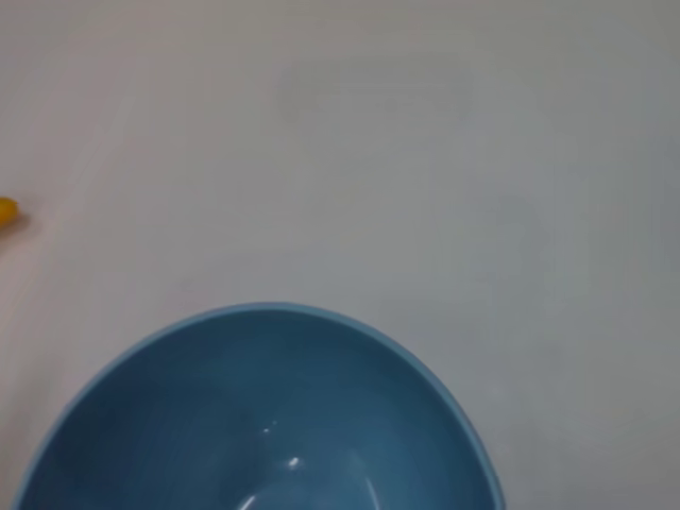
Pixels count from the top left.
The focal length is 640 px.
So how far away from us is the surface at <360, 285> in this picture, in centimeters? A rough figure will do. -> 28 cm
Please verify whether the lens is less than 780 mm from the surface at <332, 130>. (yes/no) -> Yes
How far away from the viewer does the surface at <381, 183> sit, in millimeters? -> 306 mm
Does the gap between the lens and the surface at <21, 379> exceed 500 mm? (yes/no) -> No
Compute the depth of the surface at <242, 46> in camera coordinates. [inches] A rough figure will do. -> 14 in
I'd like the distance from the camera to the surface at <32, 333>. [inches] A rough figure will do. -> 12 in
